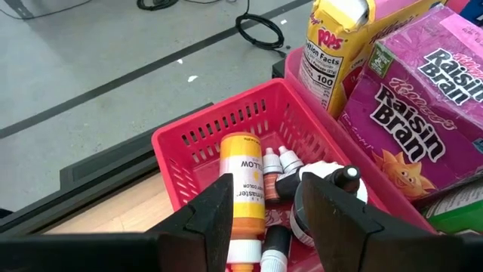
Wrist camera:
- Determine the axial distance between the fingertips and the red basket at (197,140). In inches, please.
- Projected onto the approach axis, the distance from the fingertips to the red basket at (197,140) comes to 3.6 inches.
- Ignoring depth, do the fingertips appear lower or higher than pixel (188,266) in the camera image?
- In the camera image, the fingertips appear higher than pixel (188,266).
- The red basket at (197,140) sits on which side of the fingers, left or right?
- The side of the gripper that the red basket at (197,140) is on is the left.
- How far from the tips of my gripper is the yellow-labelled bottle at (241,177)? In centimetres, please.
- The distance from the fingertips to the yellow-labelled bottle at (241,177) is 6.8 centimetres.
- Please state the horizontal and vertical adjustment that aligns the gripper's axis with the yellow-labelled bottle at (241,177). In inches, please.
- To line the gripper up with the yellow-labelled bottle at (241,177) in its own frame, it should move 0.5 inches to the left and 1.2 inches down.
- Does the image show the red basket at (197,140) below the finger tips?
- No.
